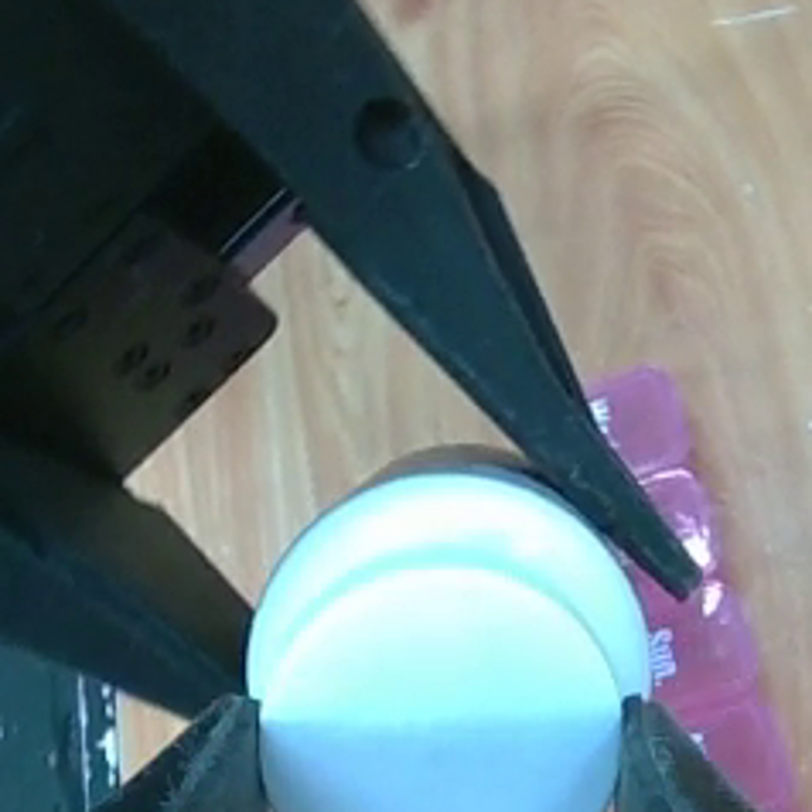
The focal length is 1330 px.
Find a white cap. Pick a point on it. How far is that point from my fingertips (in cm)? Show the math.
Where the fingertips would meet: pixel (444, 736), depth ≈ 14.9 cm
White cap: pixel (448, 653), depth ≈ 13.7 cm
Ahead = object depth − fingertip depth = 13.7 − 14.9 = -1.2 cm
Right of the fingertips ≈ 0.1 cm
Down from the fingertips ≈ -1.0 cm
Straight-line distance = √(ahead² + right² + down²) = √((-1.2)² + 0.1² + (-1.0)²) = 1.6 cm
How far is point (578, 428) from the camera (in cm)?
17.8
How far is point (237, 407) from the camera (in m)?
0.385
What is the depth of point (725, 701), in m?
0.304
